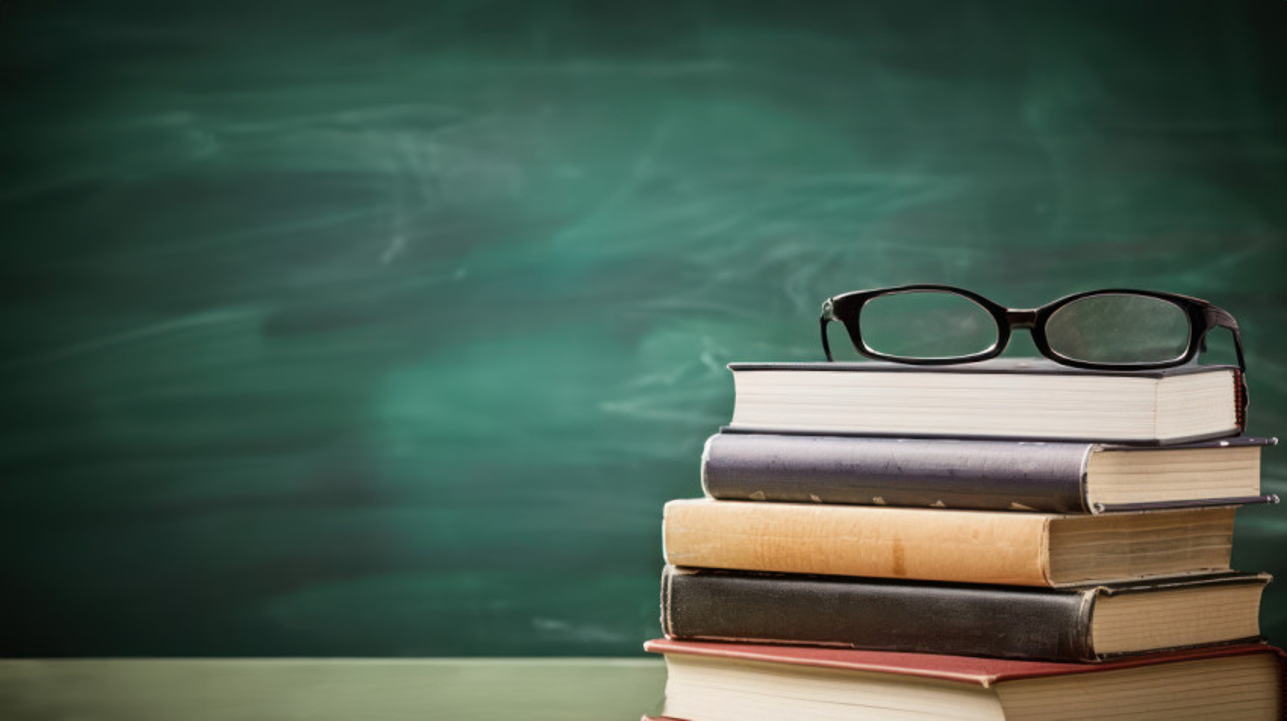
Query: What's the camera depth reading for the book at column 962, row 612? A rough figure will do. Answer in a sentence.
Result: The camera is separated from the book at column 962, row 612 by 0.70 m.
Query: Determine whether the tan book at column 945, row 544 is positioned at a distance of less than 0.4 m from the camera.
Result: no
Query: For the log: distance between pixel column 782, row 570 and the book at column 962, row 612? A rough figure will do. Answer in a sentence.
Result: The book at column 962, row 612 lies at a distance from pixel column 782, row 570 of about 0.07 m.
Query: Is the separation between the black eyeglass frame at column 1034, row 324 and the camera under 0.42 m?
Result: no
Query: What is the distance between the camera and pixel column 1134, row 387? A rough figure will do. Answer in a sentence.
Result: Measured from the camera, pixel column 1134, row 387 is 0.69 m away.
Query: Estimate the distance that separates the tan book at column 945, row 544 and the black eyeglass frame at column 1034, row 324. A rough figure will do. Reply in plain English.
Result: Straight-line distance, the tan book at column 945, row 544 to the black eyeglass frame at column 1034, row 324: 0.08 m.
